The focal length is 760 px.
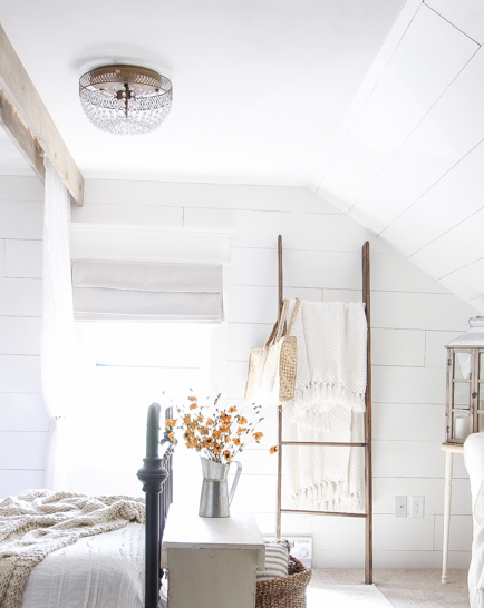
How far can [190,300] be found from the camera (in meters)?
4.22

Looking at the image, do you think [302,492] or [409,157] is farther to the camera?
[302,492]

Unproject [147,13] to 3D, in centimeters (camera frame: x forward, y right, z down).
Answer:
(248, -29, -90)

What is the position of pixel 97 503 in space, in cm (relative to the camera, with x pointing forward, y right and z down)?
(295, -56, 78)

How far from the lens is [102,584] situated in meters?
2.18

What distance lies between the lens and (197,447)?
9.16 feet

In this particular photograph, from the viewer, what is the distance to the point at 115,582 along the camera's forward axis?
2.18 meters

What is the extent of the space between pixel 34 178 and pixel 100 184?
0.36 metres

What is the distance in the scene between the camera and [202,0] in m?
2.39

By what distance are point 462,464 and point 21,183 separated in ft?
9.51

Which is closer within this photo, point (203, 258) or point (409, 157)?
point (409, 157)

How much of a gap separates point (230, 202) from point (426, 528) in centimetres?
215

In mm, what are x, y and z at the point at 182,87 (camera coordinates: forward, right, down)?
(3060, -229, -839)

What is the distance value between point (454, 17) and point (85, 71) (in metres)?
1.39

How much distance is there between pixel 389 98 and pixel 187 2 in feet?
2.76

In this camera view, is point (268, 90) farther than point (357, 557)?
No

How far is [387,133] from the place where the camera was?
121 inches

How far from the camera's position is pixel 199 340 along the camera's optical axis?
4.35m

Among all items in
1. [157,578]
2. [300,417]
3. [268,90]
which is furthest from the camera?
[300,417]

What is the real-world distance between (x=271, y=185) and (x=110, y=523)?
2.27m

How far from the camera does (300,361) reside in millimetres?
4032

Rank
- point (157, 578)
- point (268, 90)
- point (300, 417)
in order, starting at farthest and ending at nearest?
1. point (300, 417)
2. point (268, 90)
3. point (157, 578)

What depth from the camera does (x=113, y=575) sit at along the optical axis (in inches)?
86.3
